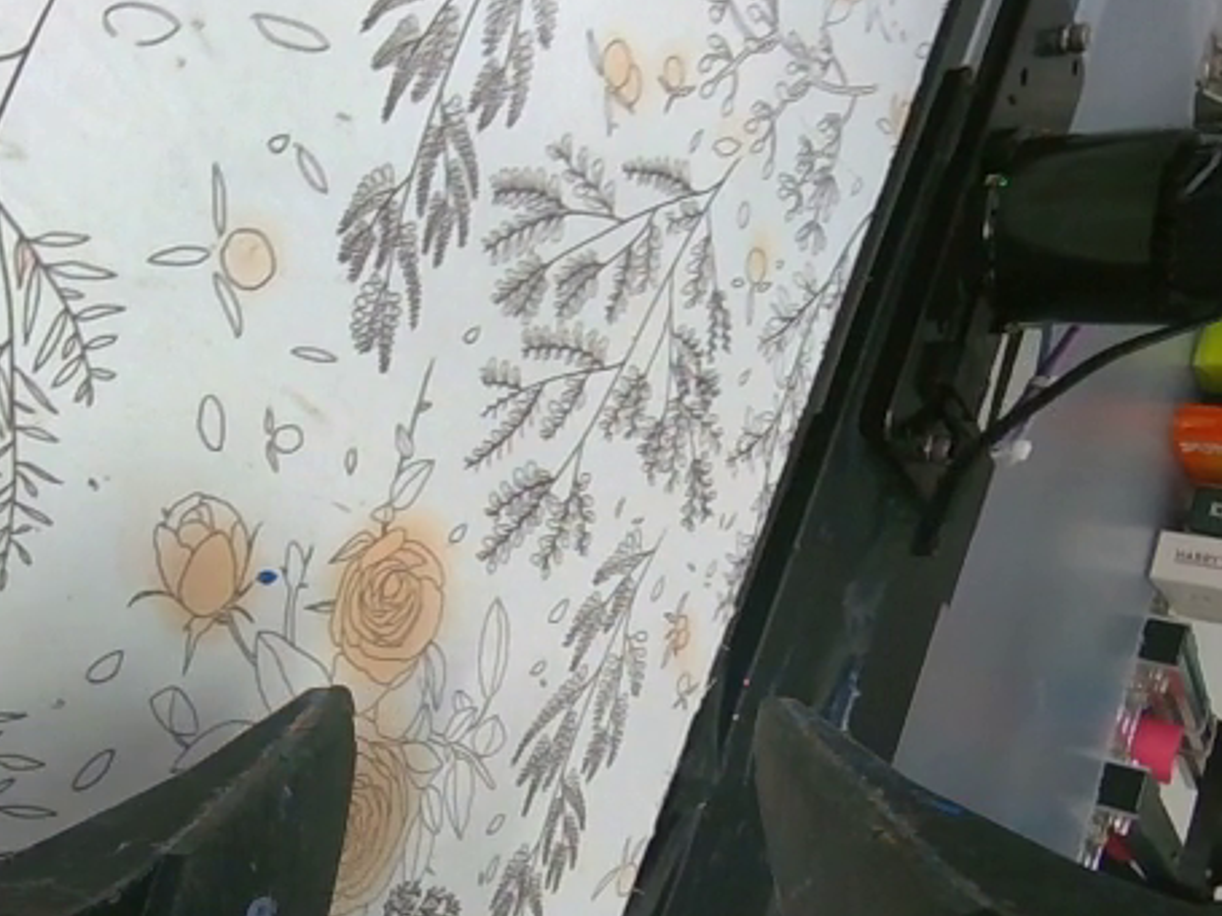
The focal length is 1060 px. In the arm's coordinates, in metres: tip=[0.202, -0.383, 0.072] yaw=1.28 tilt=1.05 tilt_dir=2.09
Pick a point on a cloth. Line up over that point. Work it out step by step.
Cloth: at (557, 740)
Where the gripper would land: (318, 653)
Offset right in the image ≈ 0.065 m
Offset up in the image ≈ -0.033 m
Image right, in the arm's axes = (cos(yaw), sin(yaw)) = (cos(1.28), sin(1.28)) = (0.287, 0.958)
Image up, in the arm's axes = (-sin(yaw), cos(yaw)) = (-0.958, 0.287)
Move = offset right × image right + offset up × image up = 0.065 × (0.287, 0.958) + (-0.033) × (-0.958, 0.287) = (0.050, 0.053) m
Goal = tip + move = (0.202, -0.383) + (0.050, 0.053) = (0.252, -0.330) m
Distance to move = √(0.050² + 0.053²) = 0.073 m
Lined up to begin with (within 0.02 m)? 0.073 ≥ 0.02, so no
